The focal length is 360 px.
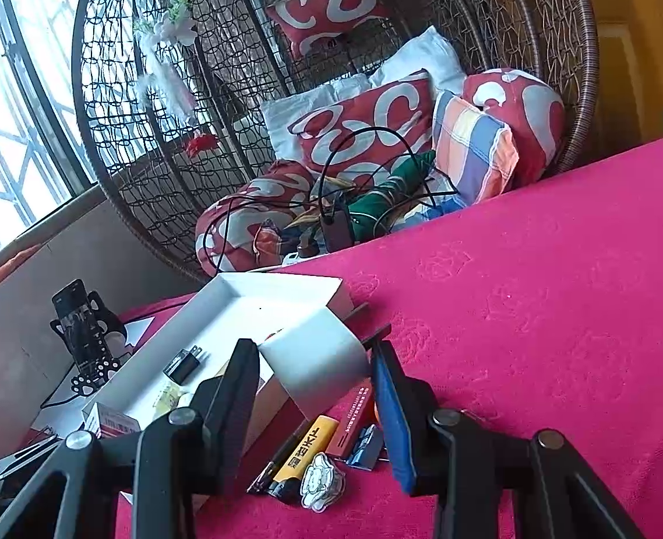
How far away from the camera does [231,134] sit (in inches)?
34.93

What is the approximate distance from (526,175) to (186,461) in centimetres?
45.5

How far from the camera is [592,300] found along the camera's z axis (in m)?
0.233

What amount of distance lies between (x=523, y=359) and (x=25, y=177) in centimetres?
113.5

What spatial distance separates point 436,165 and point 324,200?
240 millimetres

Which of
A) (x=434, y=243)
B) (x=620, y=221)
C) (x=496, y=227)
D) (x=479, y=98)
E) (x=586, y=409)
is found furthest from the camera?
(x=479, y=98)

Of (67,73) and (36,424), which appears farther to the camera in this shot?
(67,73)

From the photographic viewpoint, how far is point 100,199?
0.741 meters

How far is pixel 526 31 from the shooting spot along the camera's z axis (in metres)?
0.495

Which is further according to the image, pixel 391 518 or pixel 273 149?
pixel 273 149

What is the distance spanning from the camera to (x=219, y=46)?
2.695 ft

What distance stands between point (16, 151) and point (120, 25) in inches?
18.58

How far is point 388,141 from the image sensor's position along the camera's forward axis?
78.3 cm

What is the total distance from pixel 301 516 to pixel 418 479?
19.4 cm

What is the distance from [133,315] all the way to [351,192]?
0.536 meters

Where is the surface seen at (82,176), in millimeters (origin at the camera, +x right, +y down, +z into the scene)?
(-659, -242, 764)

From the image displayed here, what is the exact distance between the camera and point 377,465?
0.222 metres

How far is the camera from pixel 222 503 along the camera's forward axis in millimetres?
237

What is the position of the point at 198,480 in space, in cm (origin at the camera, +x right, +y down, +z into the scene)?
(-2.9, 4.8, 6.6)

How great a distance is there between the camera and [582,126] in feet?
1.185

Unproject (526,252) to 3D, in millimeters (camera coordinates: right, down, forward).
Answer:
(193, -15, 318)

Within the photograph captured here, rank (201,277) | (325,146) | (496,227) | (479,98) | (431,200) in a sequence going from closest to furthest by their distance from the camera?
(496,227), (479,98), (431,200), (201,277), (325,146)
